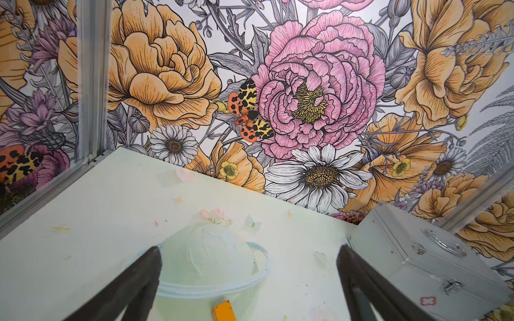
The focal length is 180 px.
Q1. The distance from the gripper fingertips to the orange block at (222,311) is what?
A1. Approx. 10.2 inches

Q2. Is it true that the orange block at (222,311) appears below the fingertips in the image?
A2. Yes

